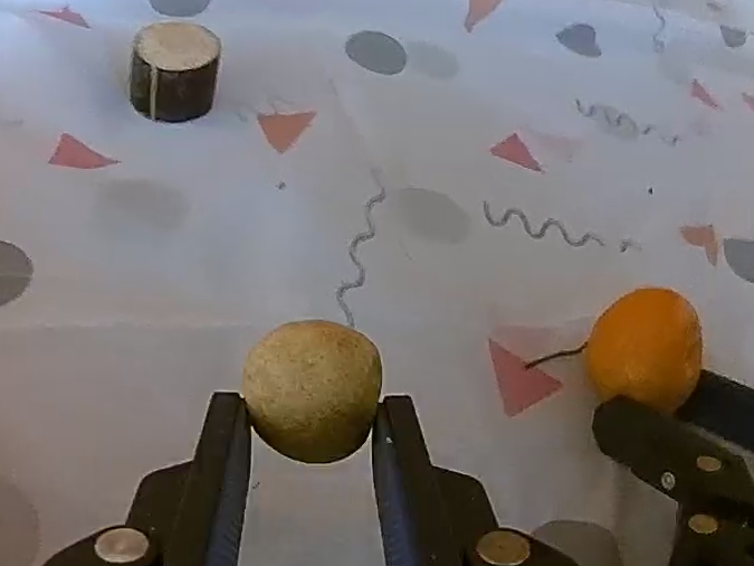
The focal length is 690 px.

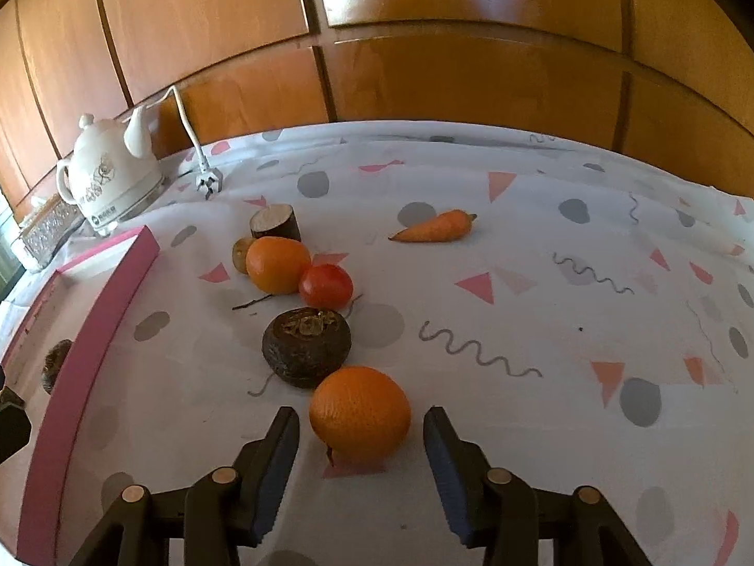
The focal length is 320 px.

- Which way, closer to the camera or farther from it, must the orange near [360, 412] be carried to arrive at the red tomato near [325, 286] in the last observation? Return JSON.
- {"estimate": "farther"}
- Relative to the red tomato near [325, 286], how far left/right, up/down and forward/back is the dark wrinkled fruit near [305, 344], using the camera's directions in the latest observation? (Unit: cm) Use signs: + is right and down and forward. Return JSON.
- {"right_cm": -0.6, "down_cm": 3.0, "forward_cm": -2.8}
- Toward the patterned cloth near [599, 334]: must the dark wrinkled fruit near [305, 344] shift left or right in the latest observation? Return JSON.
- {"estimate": "right"}
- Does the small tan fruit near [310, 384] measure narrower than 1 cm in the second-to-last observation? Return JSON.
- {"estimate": false}
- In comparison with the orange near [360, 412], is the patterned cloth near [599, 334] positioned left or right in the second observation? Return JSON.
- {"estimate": "right"}
